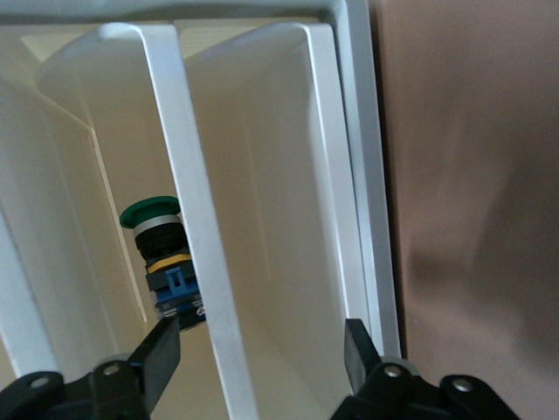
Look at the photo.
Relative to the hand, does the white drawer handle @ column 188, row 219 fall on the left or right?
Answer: left
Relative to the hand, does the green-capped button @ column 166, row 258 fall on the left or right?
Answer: left
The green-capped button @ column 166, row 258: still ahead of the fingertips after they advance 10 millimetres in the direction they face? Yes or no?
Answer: yes
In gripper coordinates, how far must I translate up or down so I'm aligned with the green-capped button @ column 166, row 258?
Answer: 35 millimetres up
